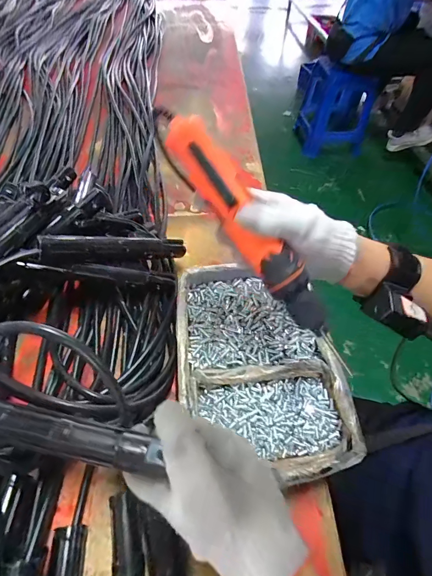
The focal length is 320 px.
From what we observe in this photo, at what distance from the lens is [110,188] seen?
2.013ft

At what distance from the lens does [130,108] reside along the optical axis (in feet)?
2.52

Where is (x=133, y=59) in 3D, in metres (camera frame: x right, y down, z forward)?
(-0.245, -0.683, 0.942)

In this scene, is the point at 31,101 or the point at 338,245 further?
the point at 31,101

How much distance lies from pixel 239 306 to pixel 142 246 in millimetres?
154

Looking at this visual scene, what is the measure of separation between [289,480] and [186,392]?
0.12 meters

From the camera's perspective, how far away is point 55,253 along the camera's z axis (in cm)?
37.3

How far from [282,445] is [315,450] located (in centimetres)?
3.3

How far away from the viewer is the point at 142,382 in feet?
1.17

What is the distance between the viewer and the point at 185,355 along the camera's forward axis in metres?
0.35

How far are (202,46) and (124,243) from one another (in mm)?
1087

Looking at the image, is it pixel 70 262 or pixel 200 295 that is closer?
pixel 70 262

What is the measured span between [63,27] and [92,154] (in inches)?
33.56

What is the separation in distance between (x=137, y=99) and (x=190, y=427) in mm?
822

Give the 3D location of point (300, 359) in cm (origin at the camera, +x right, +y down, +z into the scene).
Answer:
(10.0, 8.4, 37.2)

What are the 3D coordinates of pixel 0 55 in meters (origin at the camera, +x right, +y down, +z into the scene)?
(-0.656, -0.708, 0.963)

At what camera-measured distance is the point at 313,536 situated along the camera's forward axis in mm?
304

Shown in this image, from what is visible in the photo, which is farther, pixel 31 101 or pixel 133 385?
pixel 31 101

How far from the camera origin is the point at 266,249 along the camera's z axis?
0.917 ft

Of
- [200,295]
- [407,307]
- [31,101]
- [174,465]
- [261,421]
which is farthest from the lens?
[31,101]

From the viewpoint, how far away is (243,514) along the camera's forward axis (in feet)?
0.71

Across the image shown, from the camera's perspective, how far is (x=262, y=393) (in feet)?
1.15

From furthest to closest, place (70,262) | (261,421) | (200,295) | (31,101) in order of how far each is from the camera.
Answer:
1. (31,101)
2. (200,295)
3. (70,262)
4. (261,421)
